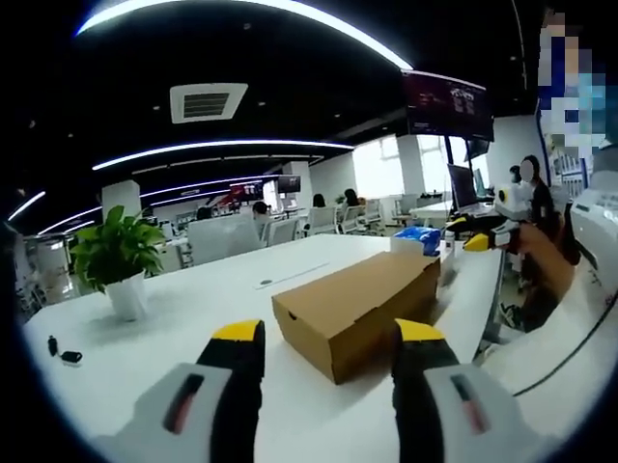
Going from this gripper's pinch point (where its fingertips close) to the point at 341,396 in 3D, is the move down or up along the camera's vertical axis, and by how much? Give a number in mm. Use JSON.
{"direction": "down", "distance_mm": 155}

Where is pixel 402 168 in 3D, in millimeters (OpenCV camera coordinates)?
(2081, -1732, 4887)

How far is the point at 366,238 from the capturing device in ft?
3.710

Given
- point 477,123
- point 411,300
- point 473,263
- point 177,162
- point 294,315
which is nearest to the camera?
point 294,315

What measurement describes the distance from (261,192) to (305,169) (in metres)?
2.589

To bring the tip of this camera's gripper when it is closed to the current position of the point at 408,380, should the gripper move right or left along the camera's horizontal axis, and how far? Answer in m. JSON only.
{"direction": "right", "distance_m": 0.035}

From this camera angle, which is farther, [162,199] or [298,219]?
[162,199]

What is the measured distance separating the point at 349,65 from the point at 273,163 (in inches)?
168.51

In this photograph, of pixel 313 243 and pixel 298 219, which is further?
pixel 298 219

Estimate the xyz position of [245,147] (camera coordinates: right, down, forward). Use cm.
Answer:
(-194.0, -217.2, 449.0)

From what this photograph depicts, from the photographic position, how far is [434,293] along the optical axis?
1.225 ft

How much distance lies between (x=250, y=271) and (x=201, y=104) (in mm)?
2418

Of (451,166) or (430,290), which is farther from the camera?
(451,166)

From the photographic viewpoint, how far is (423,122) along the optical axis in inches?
31.28

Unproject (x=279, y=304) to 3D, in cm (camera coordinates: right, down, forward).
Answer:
(-6.7, 10.8, 29.4)

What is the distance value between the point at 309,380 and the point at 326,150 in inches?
237.57

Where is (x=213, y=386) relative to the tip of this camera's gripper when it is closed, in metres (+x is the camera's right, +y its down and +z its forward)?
(-0.034, 0.000, -0.078)

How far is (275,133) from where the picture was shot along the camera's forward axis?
13.228 ft

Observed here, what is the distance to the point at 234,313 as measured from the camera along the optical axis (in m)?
0.447

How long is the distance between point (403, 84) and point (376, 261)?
0.895m

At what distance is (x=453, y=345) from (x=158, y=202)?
663.1 centimetres

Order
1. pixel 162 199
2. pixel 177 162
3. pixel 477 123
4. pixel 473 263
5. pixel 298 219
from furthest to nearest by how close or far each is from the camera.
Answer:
pixel 162 199 → pixel 177 162 → pixel 298 219 → pixel 477 123 → pixel 473 263

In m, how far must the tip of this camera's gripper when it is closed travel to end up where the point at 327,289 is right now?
0.201

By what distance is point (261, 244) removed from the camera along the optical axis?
1.293 meters

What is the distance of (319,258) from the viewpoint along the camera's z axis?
33.44 inches

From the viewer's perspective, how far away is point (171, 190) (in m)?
4.627

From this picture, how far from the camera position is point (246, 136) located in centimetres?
372.3
